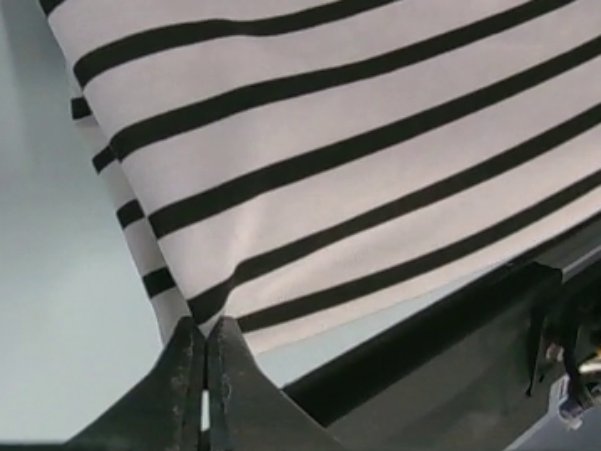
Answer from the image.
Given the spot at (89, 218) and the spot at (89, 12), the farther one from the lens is the spot at (89, 218).
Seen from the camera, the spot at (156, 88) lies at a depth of 15.4 cm.
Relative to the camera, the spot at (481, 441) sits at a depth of 42.5 cm.
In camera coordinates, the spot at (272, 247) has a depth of 16.2 cm.
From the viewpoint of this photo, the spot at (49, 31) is 16.7 cm away.
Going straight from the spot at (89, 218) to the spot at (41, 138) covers 3.0 cm.
